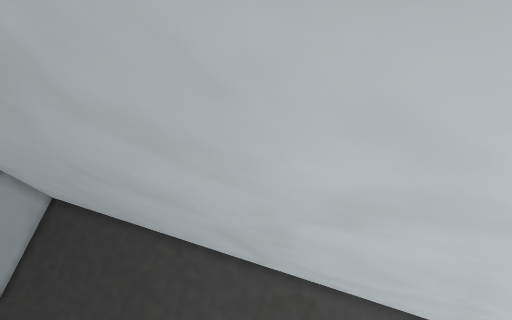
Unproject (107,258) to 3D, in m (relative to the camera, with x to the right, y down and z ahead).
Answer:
(-0.563, 0.374, 1.593)

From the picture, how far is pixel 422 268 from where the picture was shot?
0.740 metres

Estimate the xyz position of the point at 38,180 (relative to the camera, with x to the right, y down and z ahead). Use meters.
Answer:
(-0.713, 0.067, 1.375)

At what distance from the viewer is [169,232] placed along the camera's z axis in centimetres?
150.2

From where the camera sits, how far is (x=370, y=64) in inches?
10.74

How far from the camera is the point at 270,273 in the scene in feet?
4.858

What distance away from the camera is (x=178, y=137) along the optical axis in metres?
0.528

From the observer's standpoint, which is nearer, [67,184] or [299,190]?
[299,190]

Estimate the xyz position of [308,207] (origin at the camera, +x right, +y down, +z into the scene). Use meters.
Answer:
(0.078, 0.071, 0.624)

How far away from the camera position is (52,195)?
1.659 metres

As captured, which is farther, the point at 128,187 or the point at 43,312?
the point at 43,312

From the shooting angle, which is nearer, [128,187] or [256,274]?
[128,187]

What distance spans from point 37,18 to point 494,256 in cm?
58.9

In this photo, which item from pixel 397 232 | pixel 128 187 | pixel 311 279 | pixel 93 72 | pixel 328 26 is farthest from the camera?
pixel 311 279

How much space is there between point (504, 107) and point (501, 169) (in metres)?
0.092

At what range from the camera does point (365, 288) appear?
1182 mm

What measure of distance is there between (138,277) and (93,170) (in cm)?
76.1

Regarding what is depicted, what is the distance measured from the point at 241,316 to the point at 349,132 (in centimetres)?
121.6

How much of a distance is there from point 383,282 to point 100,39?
0.868 meters

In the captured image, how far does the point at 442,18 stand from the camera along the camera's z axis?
0.219 metres

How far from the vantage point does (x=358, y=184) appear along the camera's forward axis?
473 millimetres

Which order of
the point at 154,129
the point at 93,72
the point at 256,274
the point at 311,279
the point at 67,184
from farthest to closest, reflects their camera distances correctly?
the point at 256,274
the point at 311,279
the point at 67,184
the point at 154,129
the point at 93,72

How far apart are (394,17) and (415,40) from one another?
2.1cm
